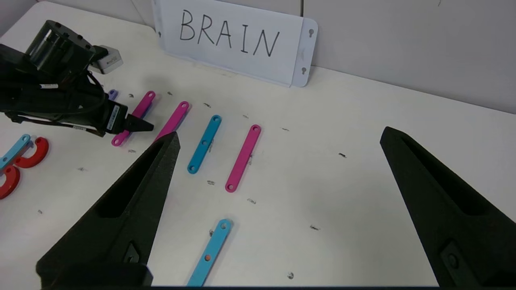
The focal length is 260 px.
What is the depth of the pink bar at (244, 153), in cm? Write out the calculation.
Real size ≈ 12.9 cm
Endpoints: (228, 192), (257, 125)
Apparent size = √((257 - 228)² + (192 - 125)²) = 73 px
Depth = focal length · real size / apparent size = 260 · 12.9 / 73 = 45.9 cm
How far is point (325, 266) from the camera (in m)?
0.367
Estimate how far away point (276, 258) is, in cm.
38.0
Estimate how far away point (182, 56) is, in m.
0.571
